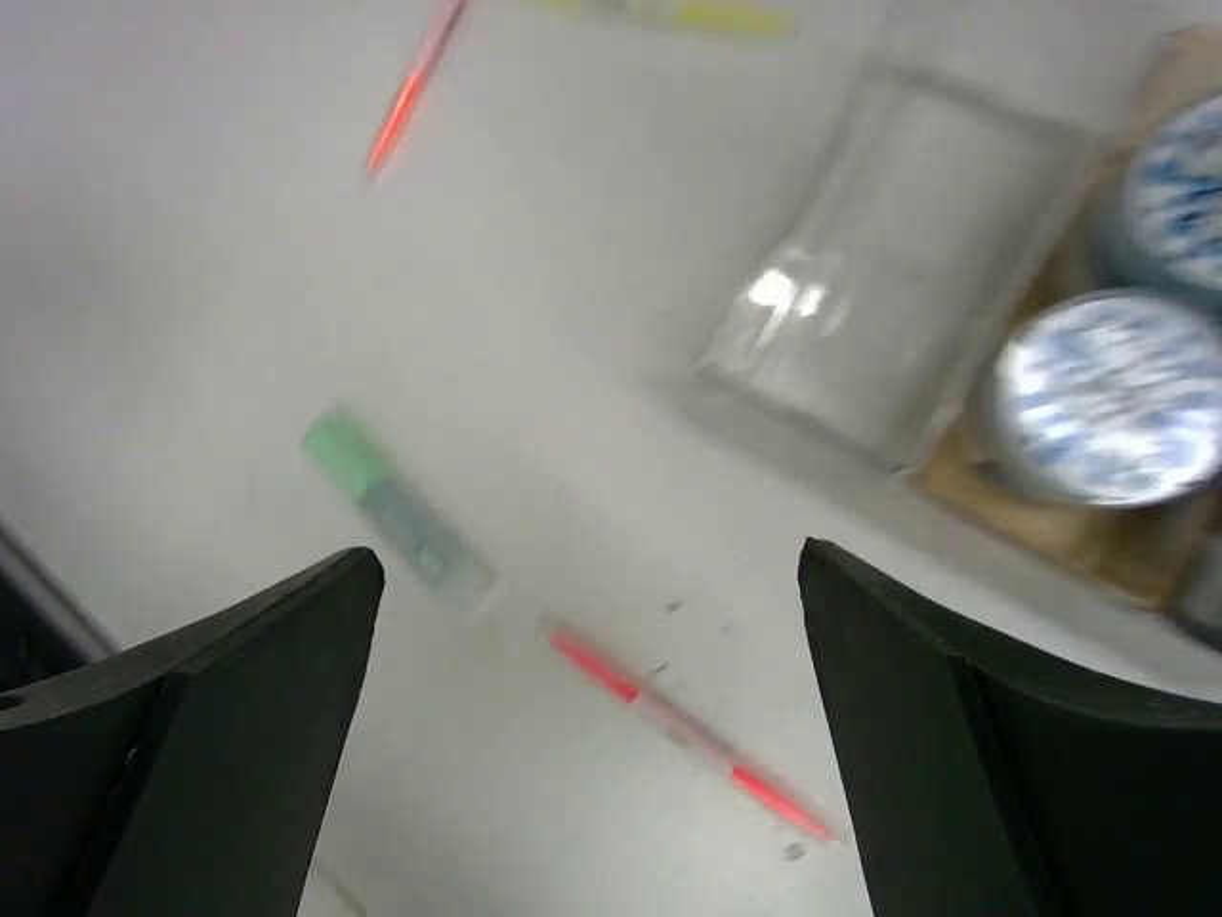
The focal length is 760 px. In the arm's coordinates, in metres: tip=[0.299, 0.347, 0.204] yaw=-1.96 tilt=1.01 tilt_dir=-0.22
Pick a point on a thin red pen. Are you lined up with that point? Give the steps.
Thin red pen: pixel (684, 730)
Spot straight below the gripper: (712, 556)
Gap right in the image ≈ -0.013 m
Gap up in the image ≈ -0.073 m
Image right, in the arm's axes = (cos(yaw), sin(yaw)) = (cos(-1.96), sin(-1.96)) = (-0.379, -0.925)
Image up, in the arm's axes = (-sin(yaw), cos(yaw)) = (0.925, -0.379)
Move = gap right × image right + gap up × image up = -0.013 × (-0.379, -0.925) + (-0.073) × (0.925, -0.379) = (-0.063, 0.040) m
New position = tip + move = (0.299, 0.347) + (-0.063, 0.040) = (0.236, 0.387) m
Distance to move = √((-0.063)² + 0.040²) = 0.075 m
Lined up (within 0.02 m)? 0.075 ≥ 0.02, so no
